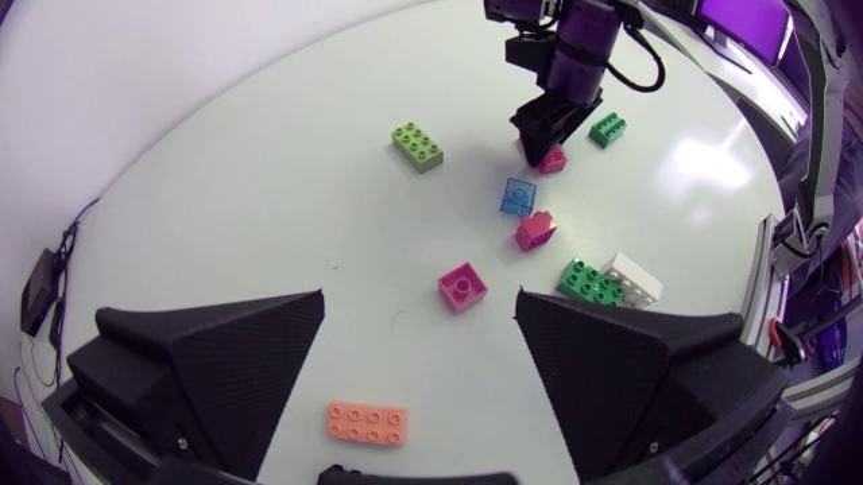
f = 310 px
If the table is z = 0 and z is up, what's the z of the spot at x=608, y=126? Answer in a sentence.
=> Its height is 18 millimeters.
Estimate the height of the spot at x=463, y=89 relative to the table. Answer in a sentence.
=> Its height is 0 millimeters.
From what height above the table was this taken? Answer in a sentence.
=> The camera is at 269 millimeters.
